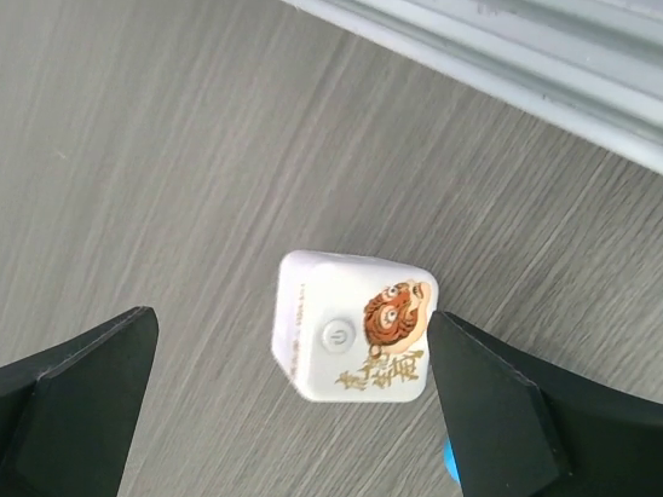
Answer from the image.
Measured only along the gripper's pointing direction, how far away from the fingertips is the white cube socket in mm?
Close to 18 millimeters.
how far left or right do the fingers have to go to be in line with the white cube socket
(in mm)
That's 23 millimeters right.
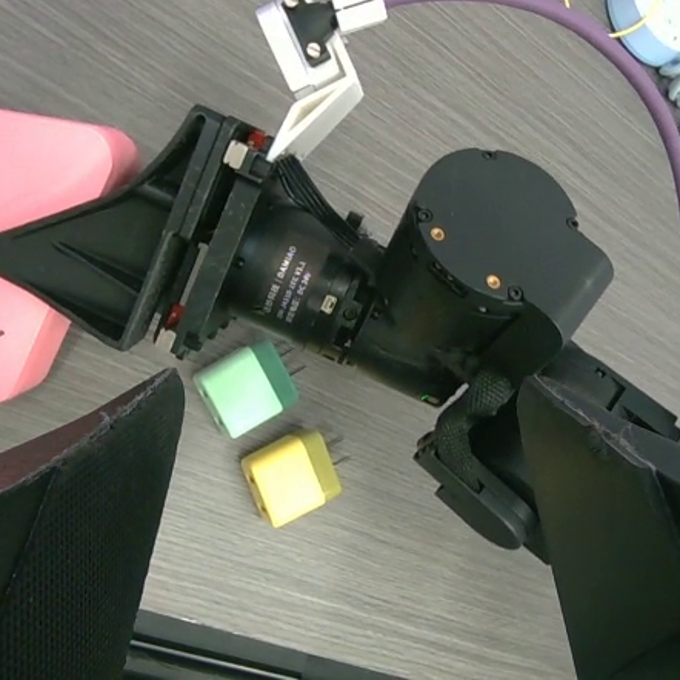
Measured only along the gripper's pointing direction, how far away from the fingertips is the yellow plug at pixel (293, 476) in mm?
Close to 64 millimeters.
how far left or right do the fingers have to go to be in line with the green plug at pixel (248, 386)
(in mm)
That's 62 millimeters left.
